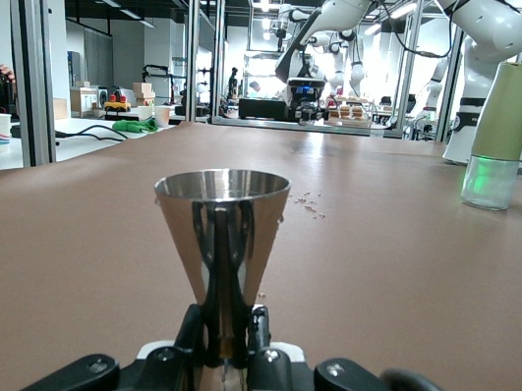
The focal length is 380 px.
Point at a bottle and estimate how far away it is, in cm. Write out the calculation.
Position in the image: (499, 136)
Edge pixels: (483, 207), (515, 63)
Size in the image = √((515 − 483)² + (207 − 63)²) = 148 px
Actual size ≈ 23.0 cm
Depth = focal length × actual size ÷ size in the image = 380 × 23.0 ÷ 148 = 59.1 cm
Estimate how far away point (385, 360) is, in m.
0.244
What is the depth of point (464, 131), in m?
1.071
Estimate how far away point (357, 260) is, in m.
0.392
